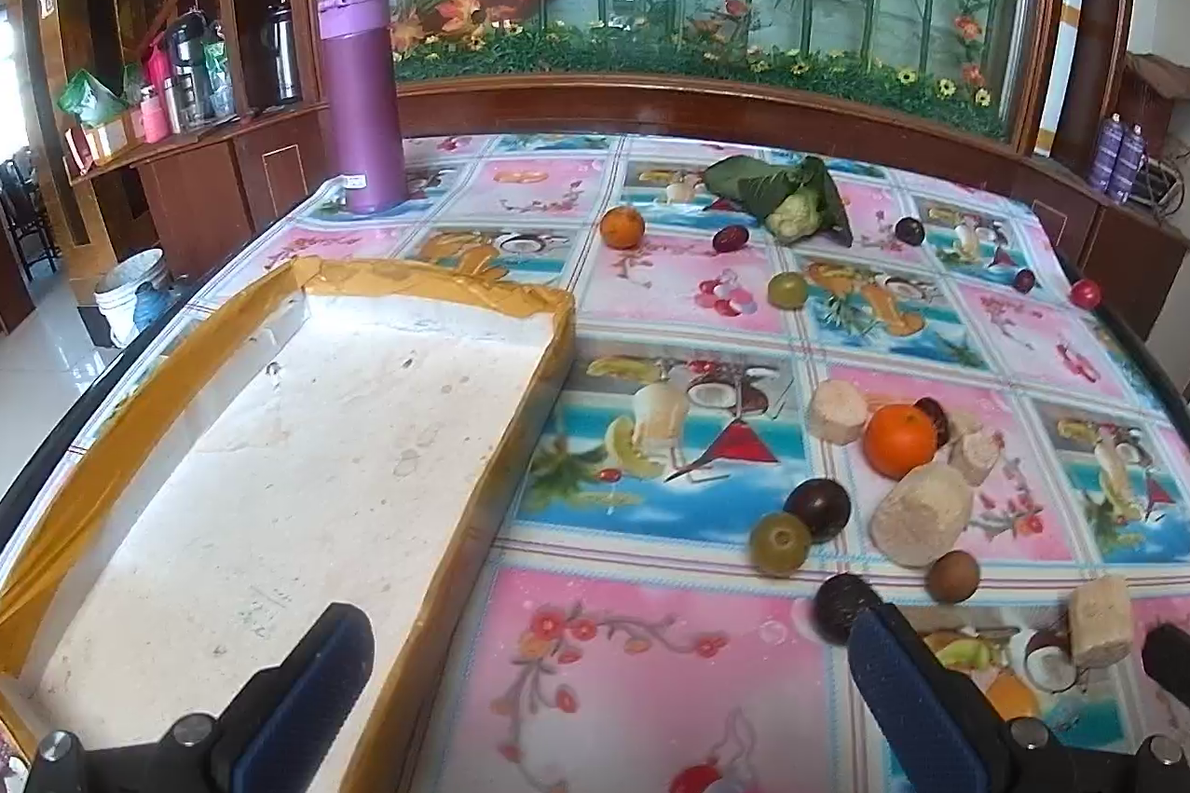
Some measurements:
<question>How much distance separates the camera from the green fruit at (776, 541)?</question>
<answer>7.7 inches</answer>
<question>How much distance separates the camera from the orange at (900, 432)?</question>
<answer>9.1 inches</answer>
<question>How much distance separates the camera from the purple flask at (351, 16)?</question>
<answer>13.3 inches</answer>
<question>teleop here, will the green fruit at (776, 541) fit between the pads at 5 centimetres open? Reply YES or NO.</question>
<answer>YES</answer>
